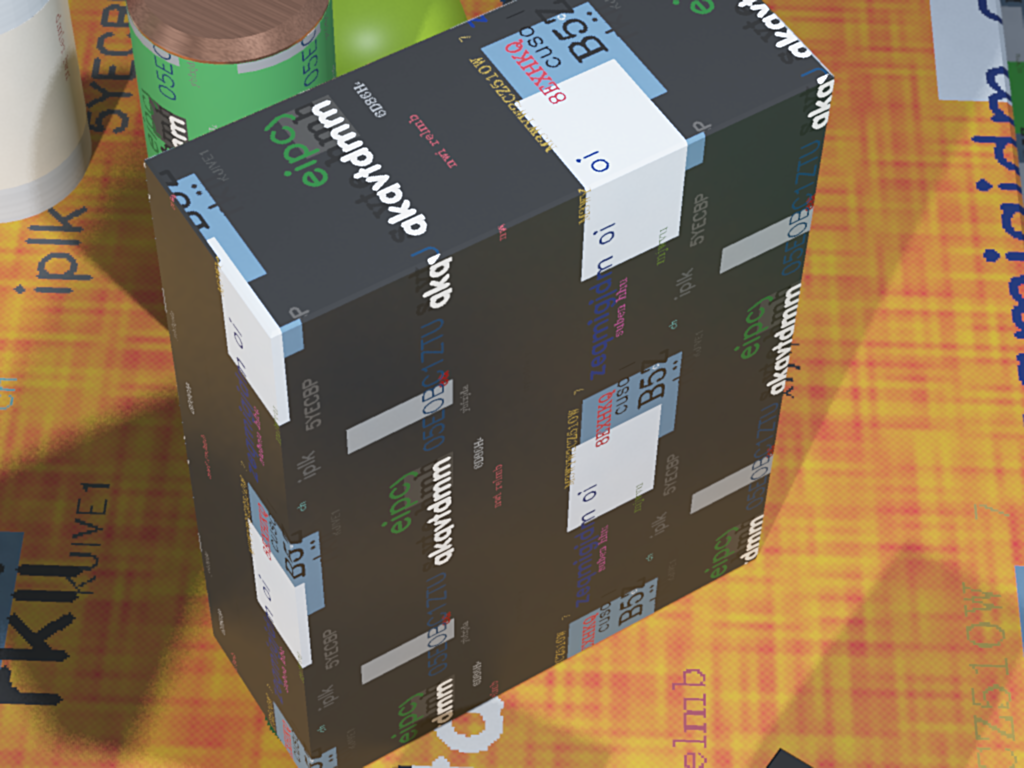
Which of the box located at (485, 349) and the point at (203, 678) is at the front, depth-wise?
box located at (485, 349)

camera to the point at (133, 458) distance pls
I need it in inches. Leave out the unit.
29.3

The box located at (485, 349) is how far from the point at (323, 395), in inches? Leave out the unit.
1.6

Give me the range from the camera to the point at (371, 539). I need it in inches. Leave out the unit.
23.7

